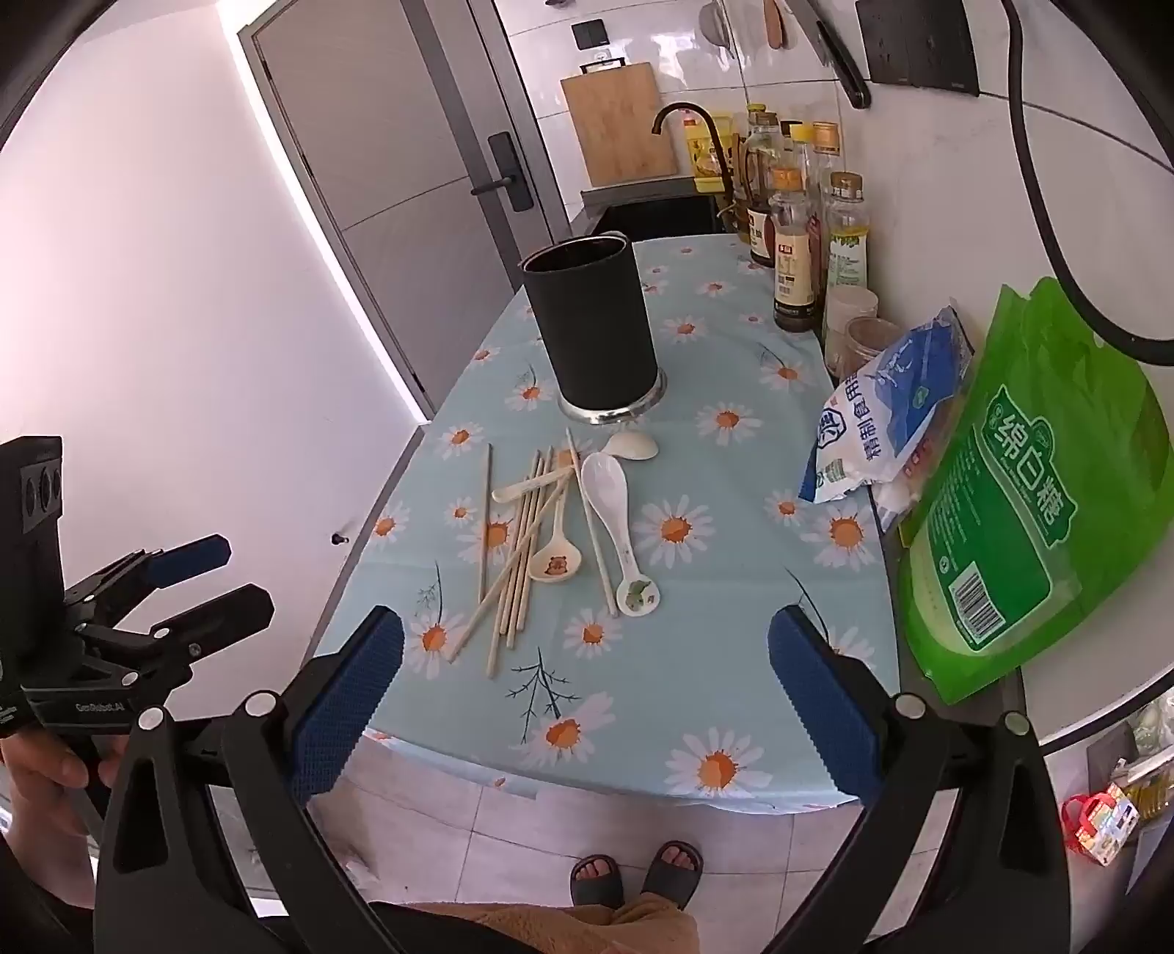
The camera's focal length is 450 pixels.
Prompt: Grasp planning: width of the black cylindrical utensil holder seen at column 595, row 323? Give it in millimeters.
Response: 103 millimeters.

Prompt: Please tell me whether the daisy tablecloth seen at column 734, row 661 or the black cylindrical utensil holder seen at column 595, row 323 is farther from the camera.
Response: The black cylindrical utensil holder.

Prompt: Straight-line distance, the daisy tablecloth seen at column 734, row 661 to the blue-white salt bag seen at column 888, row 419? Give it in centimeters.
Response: 21.0 centimeters.

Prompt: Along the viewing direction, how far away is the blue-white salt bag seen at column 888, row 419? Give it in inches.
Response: 11.0 inches.

